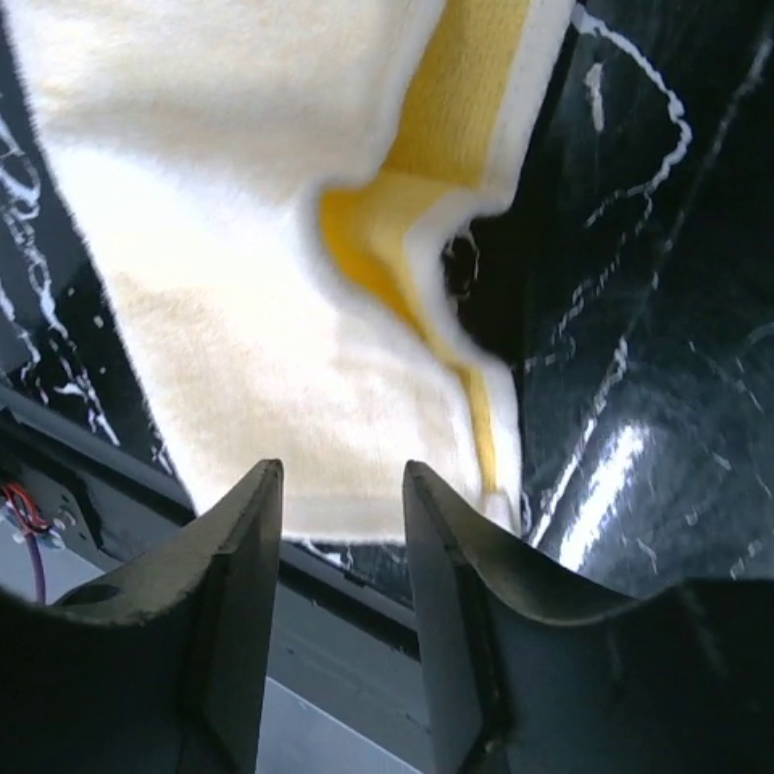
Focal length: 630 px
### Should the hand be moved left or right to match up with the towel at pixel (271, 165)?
Left, no doubt.

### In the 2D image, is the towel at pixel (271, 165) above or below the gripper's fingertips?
In the 2D image, the towel at pixel (271, 165) is above the gripper's fingertips.

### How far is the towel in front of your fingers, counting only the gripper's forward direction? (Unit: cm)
4.9 cm or so.

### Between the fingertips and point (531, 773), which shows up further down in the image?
In the image, point (531, 773) appears further down.

